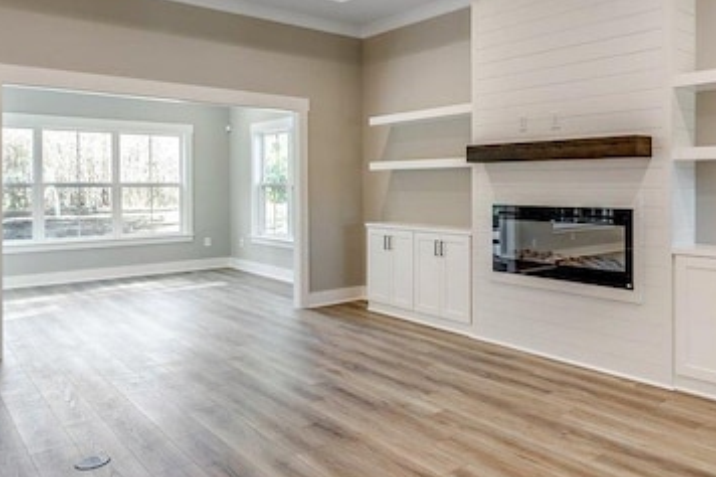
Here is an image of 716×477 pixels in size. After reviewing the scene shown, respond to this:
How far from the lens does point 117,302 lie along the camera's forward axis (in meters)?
7.48

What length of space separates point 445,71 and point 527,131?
1.55 meters

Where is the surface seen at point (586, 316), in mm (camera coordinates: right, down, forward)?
(1637, 565, 4235)

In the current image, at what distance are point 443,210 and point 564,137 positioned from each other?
6.27ft

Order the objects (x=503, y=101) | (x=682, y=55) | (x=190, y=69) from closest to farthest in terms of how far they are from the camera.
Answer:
(x=682, y=55)
(x=503, y=101)
(x=190, y=69)

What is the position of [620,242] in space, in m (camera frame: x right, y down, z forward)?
(1.77, 0.03, 3.91)

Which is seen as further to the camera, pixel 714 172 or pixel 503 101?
pixel 503 101

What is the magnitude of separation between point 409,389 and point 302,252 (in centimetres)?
296

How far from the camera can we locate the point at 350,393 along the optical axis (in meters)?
4.03

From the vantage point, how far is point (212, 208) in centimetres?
1008

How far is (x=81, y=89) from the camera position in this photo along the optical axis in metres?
5.51

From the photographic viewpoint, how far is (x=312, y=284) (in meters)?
6.83

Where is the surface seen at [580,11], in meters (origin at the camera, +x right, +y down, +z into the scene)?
(1.60, -1.64, 4.11)

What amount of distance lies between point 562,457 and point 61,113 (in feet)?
26.8

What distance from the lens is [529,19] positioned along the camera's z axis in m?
4.50

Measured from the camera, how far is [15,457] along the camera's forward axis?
3.41 meters

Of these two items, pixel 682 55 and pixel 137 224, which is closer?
pixel 682 55

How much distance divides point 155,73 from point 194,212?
433 cm

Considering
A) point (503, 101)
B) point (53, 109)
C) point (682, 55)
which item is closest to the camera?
point (682, 55)

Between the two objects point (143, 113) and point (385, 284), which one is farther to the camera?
point (143, 113)

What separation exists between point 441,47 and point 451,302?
2477mm

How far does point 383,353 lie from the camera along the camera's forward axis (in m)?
4.92

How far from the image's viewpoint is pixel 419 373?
4364 millimetres
